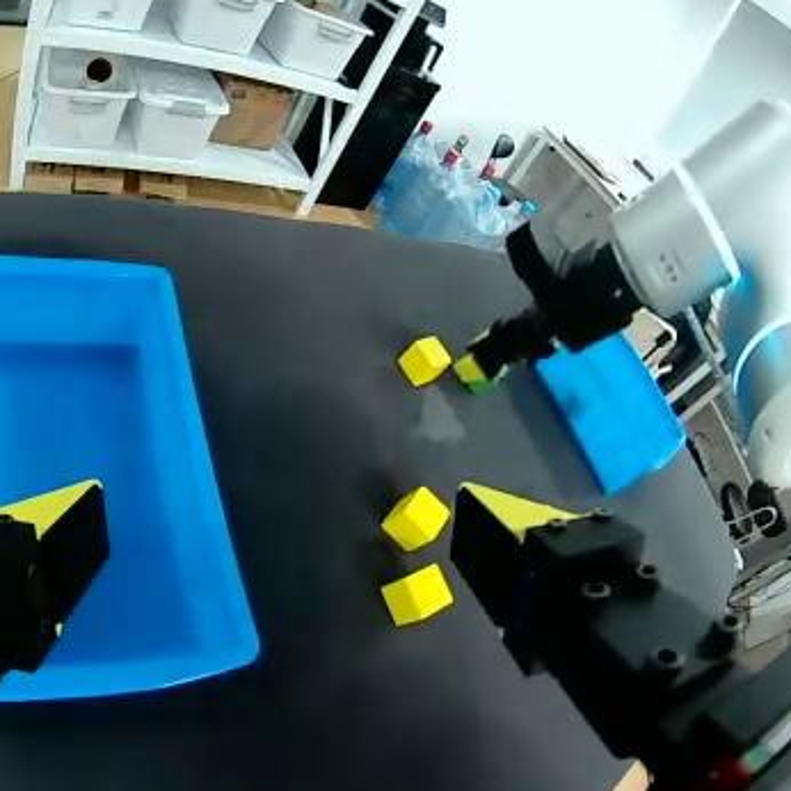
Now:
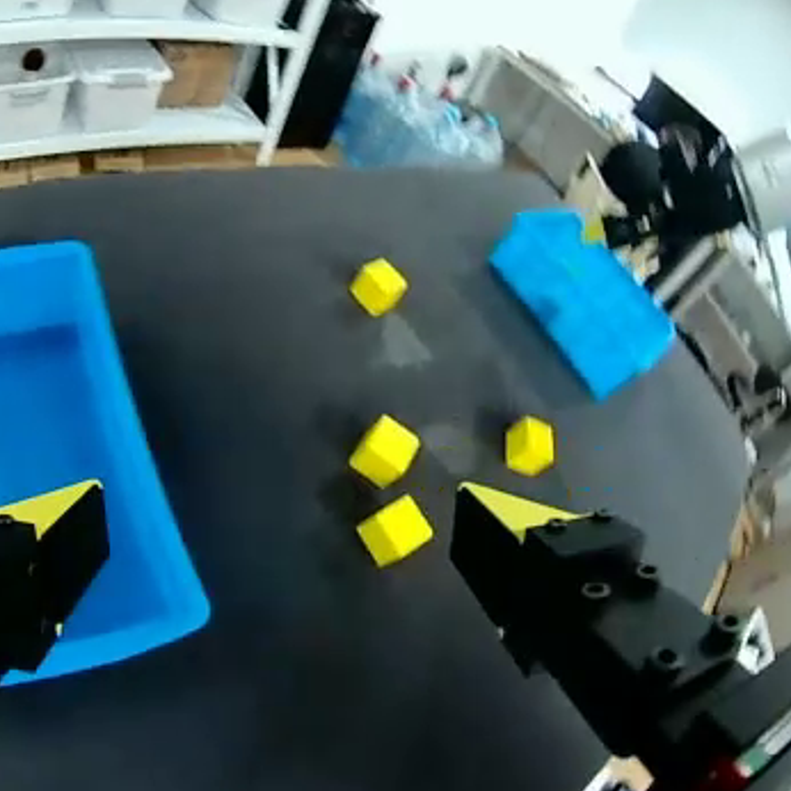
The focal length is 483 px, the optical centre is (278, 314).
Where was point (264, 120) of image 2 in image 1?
[310, 171]
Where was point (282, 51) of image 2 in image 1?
[339, 105]
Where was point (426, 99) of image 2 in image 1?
[469, 176]
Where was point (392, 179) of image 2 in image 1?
[442, 255]
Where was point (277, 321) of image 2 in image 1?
[329, 379]
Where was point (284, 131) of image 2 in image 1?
[326, 186]
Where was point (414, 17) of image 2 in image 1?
[470, 89]
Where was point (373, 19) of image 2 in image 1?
[431, 88]
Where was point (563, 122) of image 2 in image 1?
[597, 213]
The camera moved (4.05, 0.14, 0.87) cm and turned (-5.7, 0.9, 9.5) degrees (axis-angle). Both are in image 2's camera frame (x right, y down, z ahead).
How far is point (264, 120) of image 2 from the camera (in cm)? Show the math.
Match in image 1: (310, 171)
Lens distortion: too large to triangulate
Estimated depth ≈ 182.7 cm
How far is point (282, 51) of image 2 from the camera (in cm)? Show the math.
Match in image 1: (339, 105)
Lens distortion: too large to triangulate
Estimated depth ≈ 168.0 cm
